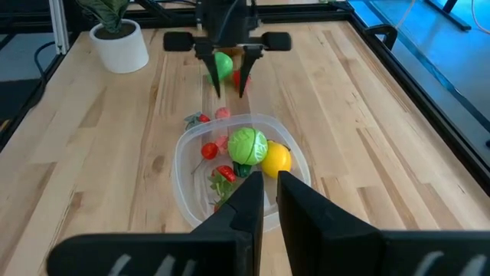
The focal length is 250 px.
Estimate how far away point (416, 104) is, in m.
0.489
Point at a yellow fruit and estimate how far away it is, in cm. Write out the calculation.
Location: (276, 158)
Edge pixels: (272, 177), (282, 144)
Size in pixels = sqrt((282 - 272)^2 + (177 - 144)^2) = 34 px
Real size: about 5.0 cm
Distance from the camera = focal length * real size / size in pixels = 250 * 5.0 / 34 = 36.8 cm
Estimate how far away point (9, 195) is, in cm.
35.6
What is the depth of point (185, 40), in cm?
34.6
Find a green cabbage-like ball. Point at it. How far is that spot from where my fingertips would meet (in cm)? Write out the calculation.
Where the fingertips would meet: pixel (271, 181), depth: about 10.9 cm
Green cabbage-like ball: pixel (246, 144), depth: about 33.1 cm
Ahead = object depth - fingertip depth = 33.1 - 10.9 = 22.2 cm
Right of the fingertips: about -1.1 cm
Down from the fingertips: about -1.2 cm
Distance = sqrt(ahead^2 + right^2 + down^2) = sqrt(22.2^2 + (-1.1)^2 + (-1.2)^2) = 22.3 cm
